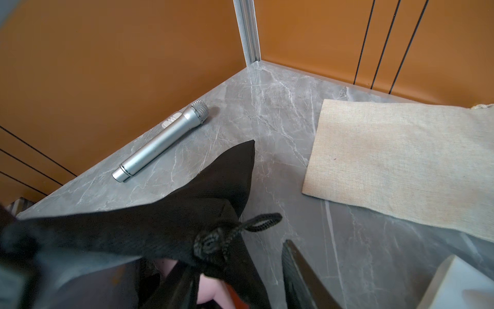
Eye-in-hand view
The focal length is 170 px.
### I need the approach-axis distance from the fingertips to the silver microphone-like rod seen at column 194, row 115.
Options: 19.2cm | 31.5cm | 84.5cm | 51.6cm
31.5cm

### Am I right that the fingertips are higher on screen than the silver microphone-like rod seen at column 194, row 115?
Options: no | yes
no

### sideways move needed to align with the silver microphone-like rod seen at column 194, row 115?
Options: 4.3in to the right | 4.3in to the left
4.3in to the left

